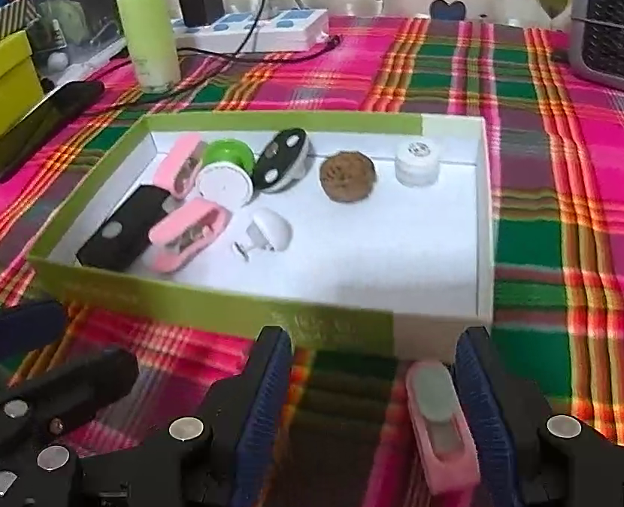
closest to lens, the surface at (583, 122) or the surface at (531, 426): surface at (531, 426)
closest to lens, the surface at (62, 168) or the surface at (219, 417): surface at (219, 417)
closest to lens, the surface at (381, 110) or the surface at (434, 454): surface at (434, 454)
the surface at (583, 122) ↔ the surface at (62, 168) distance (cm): 43.0
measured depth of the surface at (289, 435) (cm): 17.7
